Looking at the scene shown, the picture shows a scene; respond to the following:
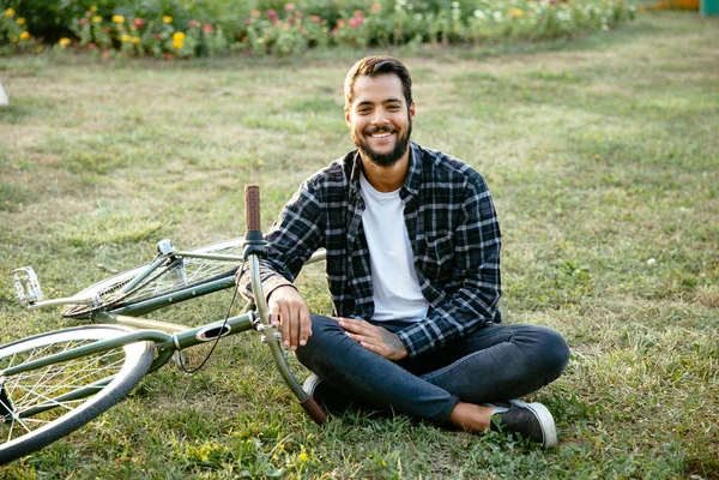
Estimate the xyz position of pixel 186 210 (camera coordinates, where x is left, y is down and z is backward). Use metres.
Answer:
(1.28, -0.22, -5.73)

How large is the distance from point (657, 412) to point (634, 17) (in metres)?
14.2

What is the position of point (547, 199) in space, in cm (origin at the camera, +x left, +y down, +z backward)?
(-143, -31, -592)

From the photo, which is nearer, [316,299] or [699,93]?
[316,299]

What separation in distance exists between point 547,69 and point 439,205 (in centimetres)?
819

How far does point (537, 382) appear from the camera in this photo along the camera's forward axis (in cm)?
298

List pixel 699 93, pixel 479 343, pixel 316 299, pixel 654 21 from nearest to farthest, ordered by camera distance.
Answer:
pixel 479 343, pixel 316 299, pixel 699 93, pixel 654 21

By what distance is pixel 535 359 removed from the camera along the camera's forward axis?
293 centimetres

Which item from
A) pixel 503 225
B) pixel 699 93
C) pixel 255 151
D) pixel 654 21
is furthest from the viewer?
pixel 654 21

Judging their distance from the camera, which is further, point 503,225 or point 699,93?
point 699,93

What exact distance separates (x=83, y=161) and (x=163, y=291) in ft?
11.0

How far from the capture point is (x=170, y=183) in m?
6.35

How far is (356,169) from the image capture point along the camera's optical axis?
129 inches

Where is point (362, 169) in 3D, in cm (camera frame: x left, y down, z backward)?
(-1, -30, -331)

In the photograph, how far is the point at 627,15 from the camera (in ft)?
50.2

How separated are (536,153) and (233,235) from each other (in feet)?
10.5

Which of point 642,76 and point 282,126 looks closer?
point 282,126

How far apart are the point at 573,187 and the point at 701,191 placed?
0.97 metres

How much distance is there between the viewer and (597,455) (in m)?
2.82

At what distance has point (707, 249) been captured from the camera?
4949 millimetres

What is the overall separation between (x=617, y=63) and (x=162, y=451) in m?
10.2

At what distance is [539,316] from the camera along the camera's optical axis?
4105 mm

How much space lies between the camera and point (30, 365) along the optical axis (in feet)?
9.32
